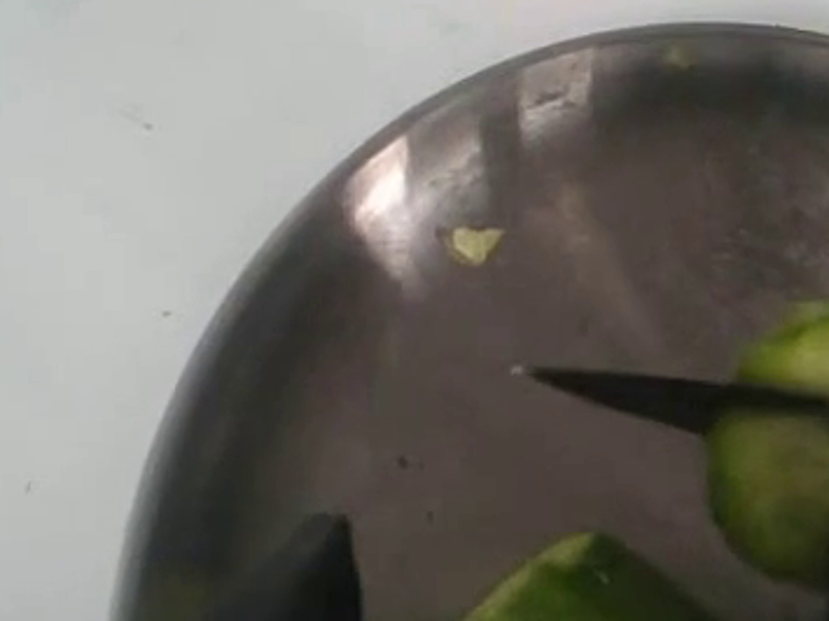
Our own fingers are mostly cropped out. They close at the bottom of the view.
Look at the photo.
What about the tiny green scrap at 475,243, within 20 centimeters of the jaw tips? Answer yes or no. yes
